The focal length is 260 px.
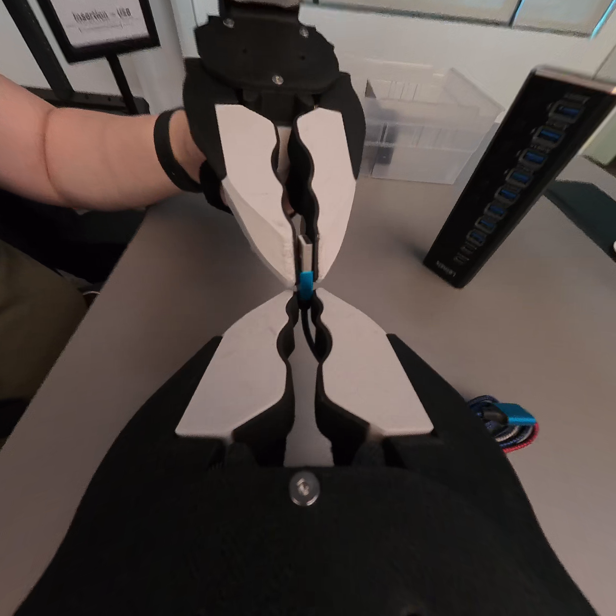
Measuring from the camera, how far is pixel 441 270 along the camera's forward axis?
277 millimetres

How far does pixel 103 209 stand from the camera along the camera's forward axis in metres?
0.334

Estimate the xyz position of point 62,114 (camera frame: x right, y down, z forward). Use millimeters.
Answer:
(-277, -218, 291)

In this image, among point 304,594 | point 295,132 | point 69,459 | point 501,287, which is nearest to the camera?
point 304,594

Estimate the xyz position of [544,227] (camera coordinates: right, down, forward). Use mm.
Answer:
(327, -112, 358)

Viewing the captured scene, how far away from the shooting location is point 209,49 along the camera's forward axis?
12.8cm

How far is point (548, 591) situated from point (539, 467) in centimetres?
19.2

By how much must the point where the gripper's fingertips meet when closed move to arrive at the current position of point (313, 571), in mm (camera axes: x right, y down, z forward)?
(2, 49, -105)

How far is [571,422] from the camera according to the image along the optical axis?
0.646 ft

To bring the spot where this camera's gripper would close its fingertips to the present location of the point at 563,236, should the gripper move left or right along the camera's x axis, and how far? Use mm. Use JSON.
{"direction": "right", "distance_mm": 343}

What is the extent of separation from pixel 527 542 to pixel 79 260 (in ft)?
2.043

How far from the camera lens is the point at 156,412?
0.069 metres

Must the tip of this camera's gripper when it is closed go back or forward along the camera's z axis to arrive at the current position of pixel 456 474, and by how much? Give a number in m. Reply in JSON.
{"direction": "back", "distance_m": 0.089}

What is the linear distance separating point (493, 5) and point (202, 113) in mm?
3245

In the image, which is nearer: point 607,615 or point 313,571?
point 313,571

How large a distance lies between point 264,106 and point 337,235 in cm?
8.4

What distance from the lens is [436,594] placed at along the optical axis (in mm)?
38

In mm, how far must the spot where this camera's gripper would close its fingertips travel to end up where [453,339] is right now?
165

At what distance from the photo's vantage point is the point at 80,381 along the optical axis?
19.0 cm

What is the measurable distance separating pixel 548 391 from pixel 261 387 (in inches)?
9.99

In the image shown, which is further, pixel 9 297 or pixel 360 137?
pixel 9 297

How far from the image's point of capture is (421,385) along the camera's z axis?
0.076m

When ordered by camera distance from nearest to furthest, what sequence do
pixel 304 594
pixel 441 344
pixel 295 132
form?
1. pixel 304 594
2. pixel 295 132
3. pixel 441 344

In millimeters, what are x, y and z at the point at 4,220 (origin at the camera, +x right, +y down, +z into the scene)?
(-490, -140, 417)

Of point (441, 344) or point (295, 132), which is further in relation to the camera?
point (441, 344)

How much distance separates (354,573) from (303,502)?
0.014m

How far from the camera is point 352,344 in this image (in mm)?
91
